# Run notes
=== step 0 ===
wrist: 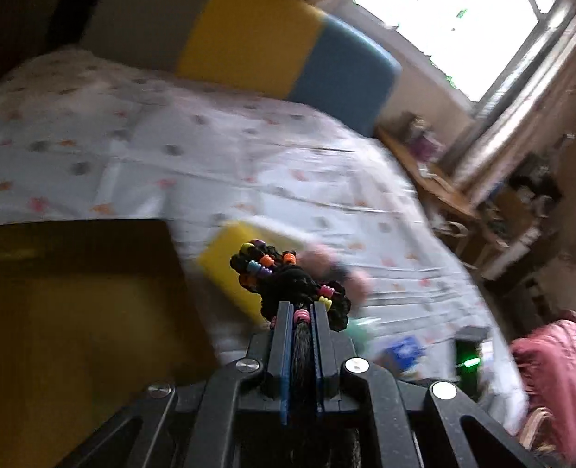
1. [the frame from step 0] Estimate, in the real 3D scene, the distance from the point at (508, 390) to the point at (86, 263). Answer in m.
0.860 m
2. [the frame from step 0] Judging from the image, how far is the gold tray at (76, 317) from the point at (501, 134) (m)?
1.962 m
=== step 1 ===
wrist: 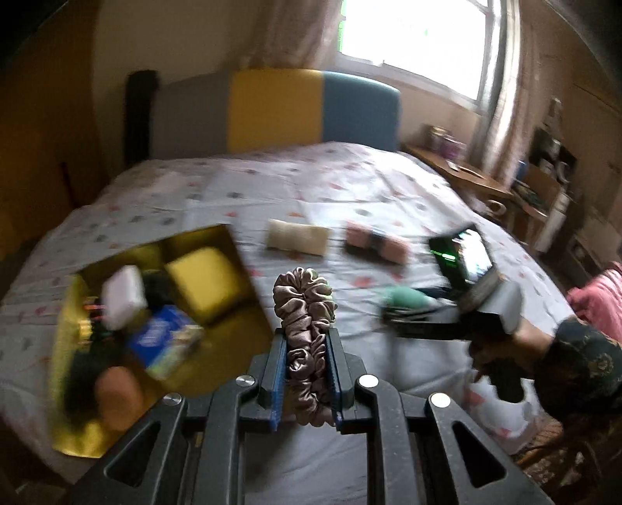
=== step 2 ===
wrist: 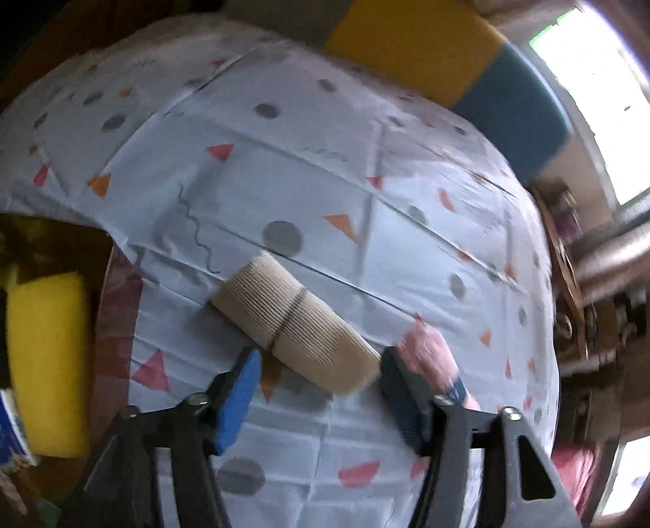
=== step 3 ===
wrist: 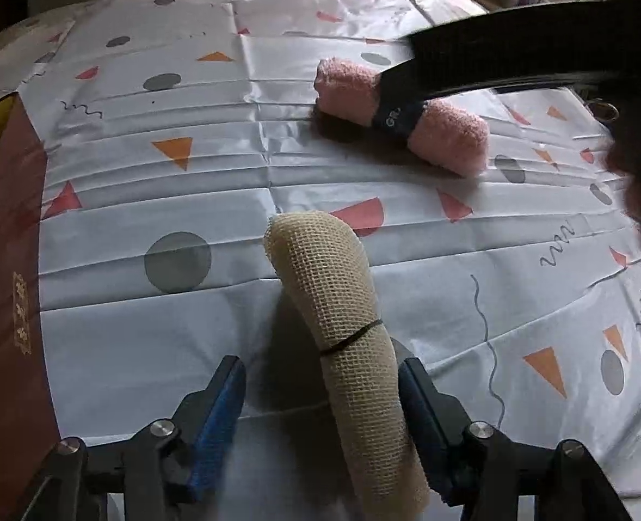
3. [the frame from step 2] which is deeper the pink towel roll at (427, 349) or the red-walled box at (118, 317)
the pink towel roll
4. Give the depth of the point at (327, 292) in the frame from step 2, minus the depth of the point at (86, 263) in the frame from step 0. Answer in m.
-0.064 m
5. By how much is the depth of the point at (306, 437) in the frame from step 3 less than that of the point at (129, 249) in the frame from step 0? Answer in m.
0.164 m
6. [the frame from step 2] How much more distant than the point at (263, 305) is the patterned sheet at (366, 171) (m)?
0.131 m
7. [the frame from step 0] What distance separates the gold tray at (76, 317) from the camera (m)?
0.209 m
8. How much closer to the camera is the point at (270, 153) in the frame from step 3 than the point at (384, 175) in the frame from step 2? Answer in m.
0.086 m
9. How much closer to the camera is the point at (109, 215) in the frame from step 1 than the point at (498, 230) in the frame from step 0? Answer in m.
1.075 m
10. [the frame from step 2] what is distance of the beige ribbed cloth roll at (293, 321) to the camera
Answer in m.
0.133 m
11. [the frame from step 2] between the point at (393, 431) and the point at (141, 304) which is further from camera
the point at (393, 431)
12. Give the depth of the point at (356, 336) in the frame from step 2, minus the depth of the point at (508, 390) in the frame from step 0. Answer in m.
-0.322 m
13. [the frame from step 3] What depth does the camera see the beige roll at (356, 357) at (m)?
0.097 m
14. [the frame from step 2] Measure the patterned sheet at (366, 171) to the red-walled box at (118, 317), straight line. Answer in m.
0.269 m
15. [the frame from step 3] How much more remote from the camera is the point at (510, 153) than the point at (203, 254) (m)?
0.098 m
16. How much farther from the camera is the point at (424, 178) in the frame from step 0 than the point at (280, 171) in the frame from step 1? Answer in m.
0.436 m
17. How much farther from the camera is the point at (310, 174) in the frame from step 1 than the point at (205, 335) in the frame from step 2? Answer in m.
0.507 m
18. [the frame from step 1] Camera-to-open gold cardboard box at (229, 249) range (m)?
0.321 m
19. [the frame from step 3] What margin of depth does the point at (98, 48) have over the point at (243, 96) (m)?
0.043 m
